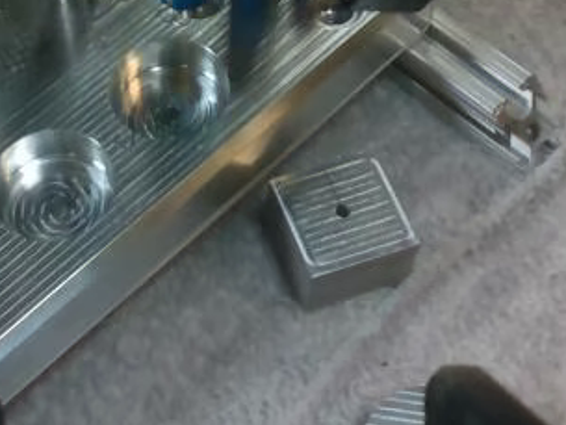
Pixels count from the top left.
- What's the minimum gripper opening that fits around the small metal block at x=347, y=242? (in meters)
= 0.046
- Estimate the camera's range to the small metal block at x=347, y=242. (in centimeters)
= 37.7
